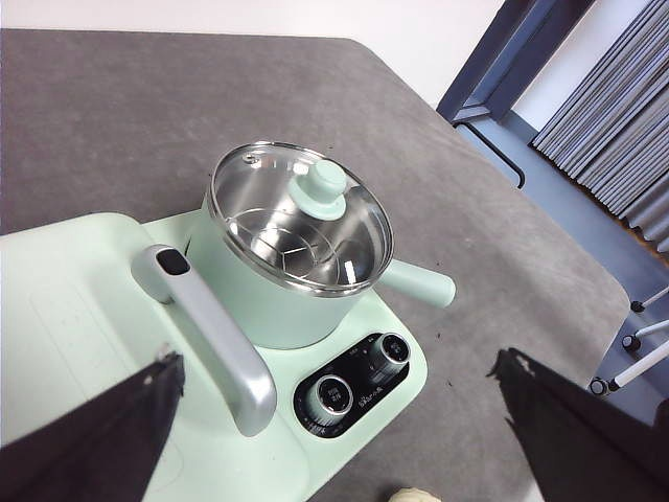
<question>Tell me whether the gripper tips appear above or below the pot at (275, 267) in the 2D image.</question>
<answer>below</answer>
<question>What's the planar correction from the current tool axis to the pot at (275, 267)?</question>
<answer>left: 1.9in / down: 2.2in</answer>
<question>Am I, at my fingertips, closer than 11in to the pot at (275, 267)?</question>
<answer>yes</answer>
